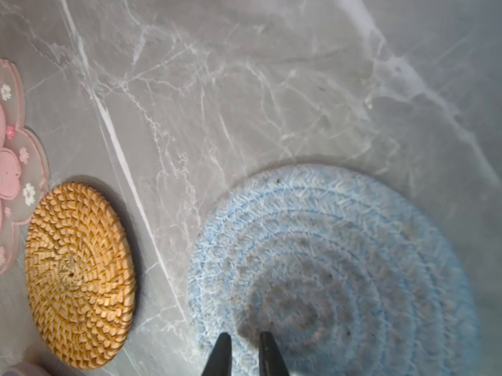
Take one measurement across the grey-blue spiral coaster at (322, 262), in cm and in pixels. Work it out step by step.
True size ~ 11.1 cm
Opposite edges: (189, 296), (471, 296)
Size in pixels = 471 - 189 = 282 px
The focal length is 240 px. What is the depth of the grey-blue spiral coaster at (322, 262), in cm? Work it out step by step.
Depth = focal length * true size / size in pixels = 240 * 11.1 / 282 = 9.4 cm
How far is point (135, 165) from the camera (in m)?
0.13
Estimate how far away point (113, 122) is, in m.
0.14
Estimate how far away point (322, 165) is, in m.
0.09
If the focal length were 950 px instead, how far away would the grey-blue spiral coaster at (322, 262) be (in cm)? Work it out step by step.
Depth = focal length * true size / size in pixels = 950 * 11.1 / 282 = 37.4 cm
